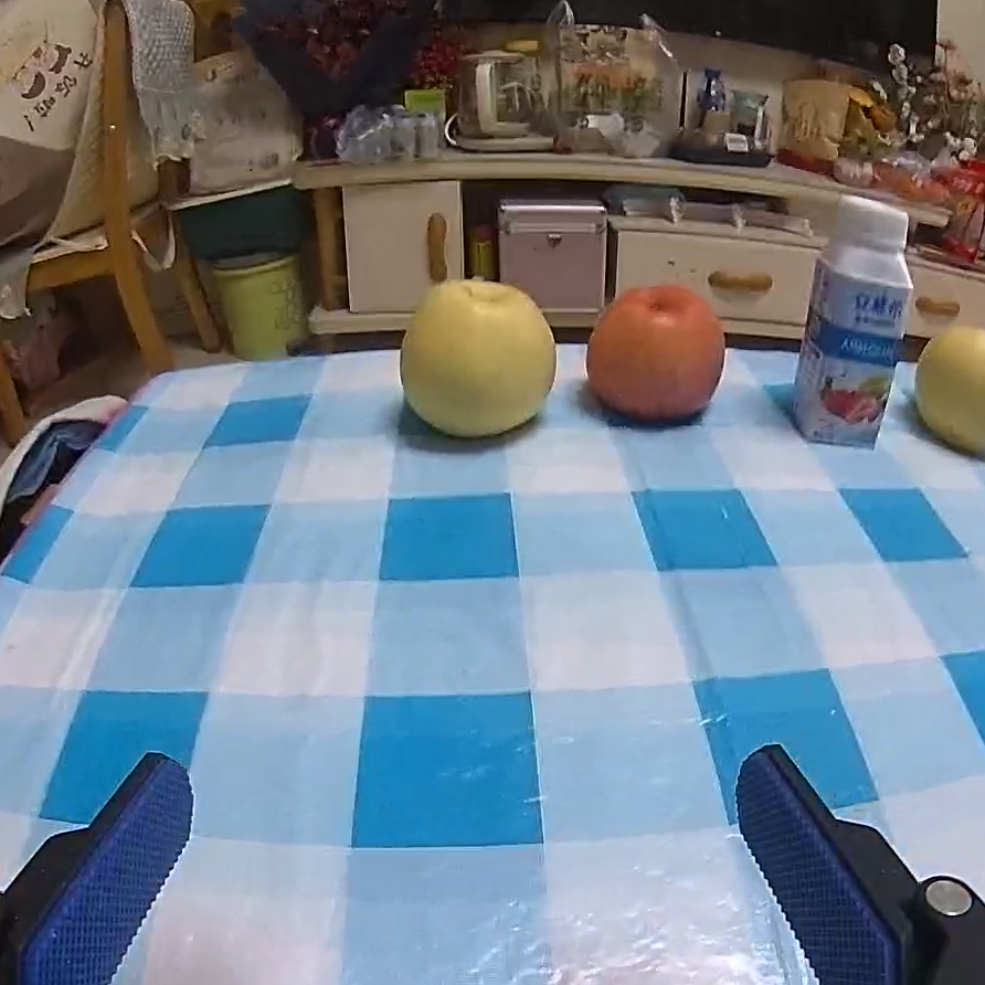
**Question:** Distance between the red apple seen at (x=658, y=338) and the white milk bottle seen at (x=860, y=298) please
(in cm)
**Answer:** 11.1 centimetres.

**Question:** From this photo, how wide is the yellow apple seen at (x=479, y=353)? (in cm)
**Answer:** 7.6 centimetres.

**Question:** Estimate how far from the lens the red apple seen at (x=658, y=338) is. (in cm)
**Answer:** 32.1 centimetres.

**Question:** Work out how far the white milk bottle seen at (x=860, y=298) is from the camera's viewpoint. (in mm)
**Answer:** 283 millimetres.

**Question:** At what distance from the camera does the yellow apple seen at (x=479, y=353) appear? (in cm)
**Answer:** 30.6 centimetres.

